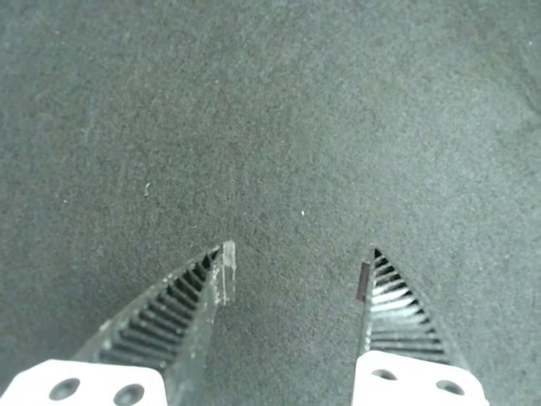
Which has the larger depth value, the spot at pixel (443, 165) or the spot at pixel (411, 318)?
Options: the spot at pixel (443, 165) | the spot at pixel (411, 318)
the spot at pixel (443, 165)
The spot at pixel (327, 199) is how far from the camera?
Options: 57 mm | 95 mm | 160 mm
160 mm
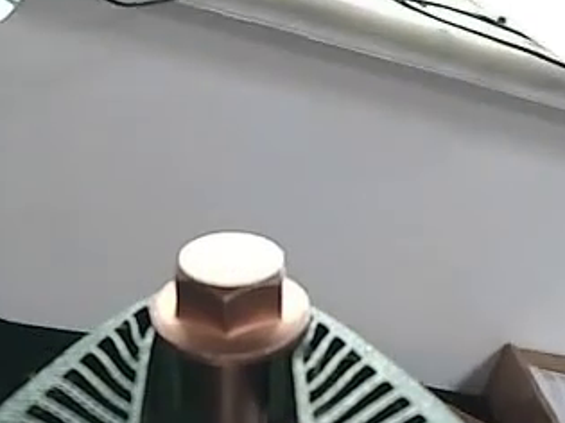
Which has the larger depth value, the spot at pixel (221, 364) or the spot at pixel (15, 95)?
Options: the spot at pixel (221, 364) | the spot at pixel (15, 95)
the spot at pixel (15, 95)
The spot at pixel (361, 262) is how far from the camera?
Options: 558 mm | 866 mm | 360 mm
558 mm
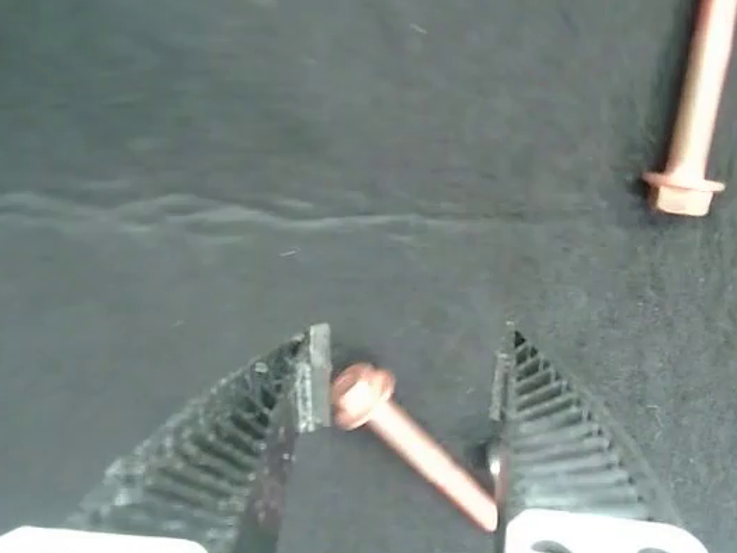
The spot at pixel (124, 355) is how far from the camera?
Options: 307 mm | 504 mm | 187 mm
187 mm
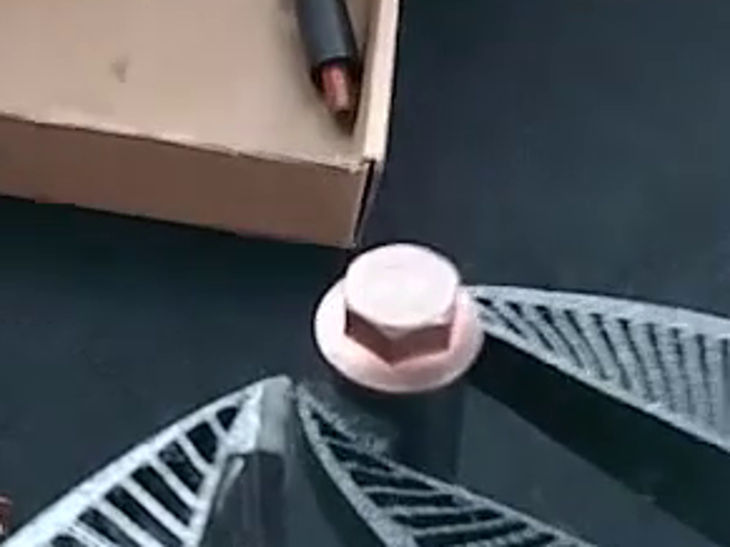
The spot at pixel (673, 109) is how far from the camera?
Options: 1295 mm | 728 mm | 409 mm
409 mm
